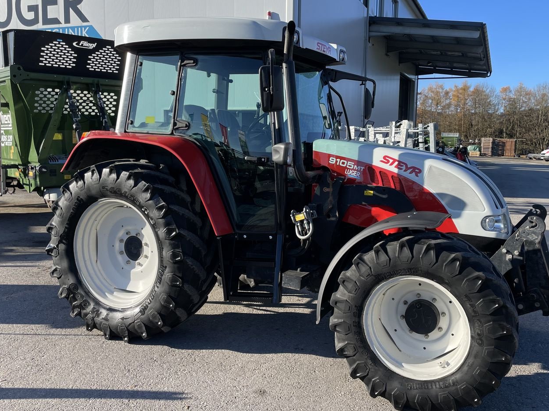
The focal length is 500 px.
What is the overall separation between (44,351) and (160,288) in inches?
38.4

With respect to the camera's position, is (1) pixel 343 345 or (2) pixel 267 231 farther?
(2) pixel 267 231

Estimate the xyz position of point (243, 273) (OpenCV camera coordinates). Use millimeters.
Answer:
(-237, 530, 3920)

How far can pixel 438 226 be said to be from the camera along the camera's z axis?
3.15m

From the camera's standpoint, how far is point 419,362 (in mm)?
3074

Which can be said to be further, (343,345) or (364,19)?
(364,19)

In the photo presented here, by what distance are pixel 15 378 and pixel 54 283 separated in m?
2.14

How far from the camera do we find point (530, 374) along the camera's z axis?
3448 mm

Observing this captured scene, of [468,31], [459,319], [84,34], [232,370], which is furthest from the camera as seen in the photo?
[468,31]

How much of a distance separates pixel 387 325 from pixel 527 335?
5.68 ft

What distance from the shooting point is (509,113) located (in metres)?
60.4

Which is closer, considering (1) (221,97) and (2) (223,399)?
(2) (223,399)

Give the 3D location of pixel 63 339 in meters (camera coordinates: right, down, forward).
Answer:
(-1.64, 1.04, 3.99)

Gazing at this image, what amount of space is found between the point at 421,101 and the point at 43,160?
67090 millimetres

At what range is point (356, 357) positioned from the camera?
3.05 m

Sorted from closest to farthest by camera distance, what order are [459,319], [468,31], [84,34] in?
[459,319]
[84,34]
[468,31]

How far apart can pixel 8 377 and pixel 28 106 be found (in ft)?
16.9

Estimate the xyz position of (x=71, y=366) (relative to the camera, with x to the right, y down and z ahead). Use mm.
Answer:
(-1395, 1108, 3529)

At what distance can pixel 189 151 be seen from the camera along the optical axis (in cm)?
371

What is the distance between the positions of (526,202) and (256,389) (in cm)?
1230

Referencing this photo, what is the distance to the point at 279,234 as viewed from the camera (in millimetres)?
3705

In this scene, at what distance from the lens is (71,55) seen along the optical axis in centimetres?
779

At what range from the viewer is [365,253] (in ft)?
10.1
